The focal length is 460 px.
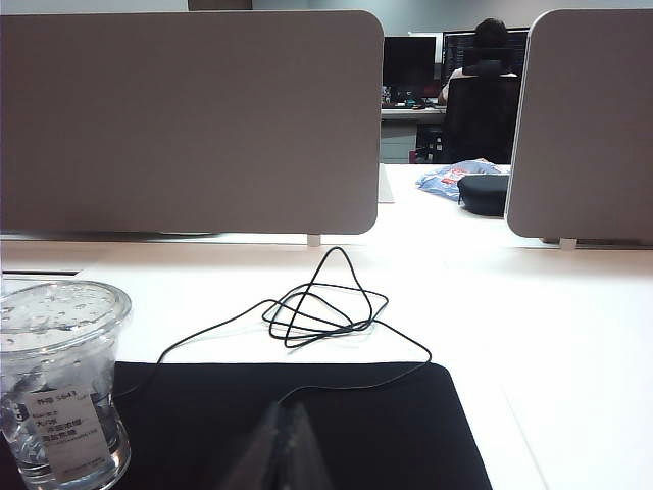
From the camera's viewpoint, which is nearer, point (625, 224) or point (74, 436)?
point (74, 436)

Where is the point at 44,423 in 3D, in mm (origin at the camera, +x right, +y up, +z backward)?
(-165, -103, -266)

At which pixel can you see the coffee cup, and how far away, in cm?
[61, 392], 26.2 cm

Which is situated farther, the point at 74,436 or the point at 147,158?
the point at 147,158

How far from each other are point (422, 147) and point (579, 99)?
319.8 cm

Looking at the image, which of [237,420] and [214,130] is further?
[214,130]

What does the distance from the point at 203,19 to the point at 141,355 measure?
1.488 feet

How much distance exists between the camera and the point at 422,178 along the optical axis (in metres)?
1.176

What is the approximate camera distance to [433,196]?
105.3 centimetres

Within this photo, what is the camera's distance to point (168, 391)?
399mm

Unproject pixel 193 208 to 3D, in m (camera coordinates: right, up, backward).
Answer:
(-0.220, 0.055, -0.737)

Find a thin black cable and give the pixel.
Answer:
(317, 307)

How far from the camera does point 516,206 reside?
2.334 feet

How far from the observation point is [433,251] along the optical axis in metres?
0.729

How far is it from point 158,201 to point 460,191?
1.914 feet

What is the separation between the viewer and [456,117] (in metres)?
3.110

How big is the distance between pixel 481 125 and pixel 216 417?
119.61 inches

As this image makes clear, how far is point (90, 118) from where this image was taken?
0.696 metres

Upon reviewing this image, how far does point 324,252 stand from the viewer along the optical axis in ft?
2.381
